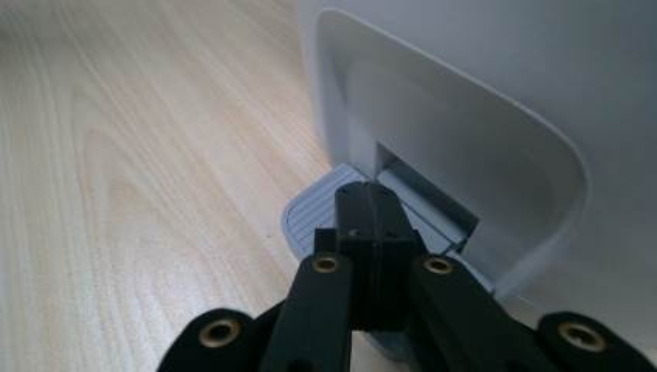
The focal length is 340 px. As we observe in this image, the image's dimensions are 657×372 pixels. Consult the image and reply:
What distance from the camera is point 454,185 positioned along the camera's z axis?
3.47 inches

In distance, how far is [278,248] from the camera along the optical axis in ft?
0.410

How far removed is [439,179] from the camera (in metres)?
0.079

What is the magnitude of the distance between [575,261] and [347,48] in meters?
0.070

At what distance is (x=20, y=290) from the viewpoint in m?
0.120

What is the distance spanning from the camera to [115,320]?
11.2cm

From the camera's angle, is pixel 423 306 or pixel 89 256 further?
pixel 89 256

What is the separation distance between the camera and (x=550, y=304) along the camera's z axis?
8.1 cm

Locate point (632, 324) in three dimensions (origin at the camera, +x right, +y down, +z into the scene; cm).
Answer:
(6.0, 2.7, 6.6)

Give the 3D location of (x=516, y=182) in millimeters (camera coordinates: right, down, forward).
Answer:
(38, -1, 67)

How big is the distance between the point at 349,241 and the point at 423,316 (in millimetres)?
21

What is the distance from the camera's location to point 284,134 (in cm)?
16.1

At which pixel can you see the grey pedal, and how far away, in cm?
(316, 211), 10.5 cm

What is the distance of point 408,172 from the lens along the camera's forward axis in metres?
0.104

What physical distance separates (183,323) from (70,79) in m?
0.174

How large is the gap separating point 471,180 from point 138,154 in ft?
0.480

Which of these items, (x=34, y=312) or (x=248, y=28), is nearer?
(x=34, y=312)

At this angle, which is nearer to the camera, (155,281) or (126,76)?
(155,281)
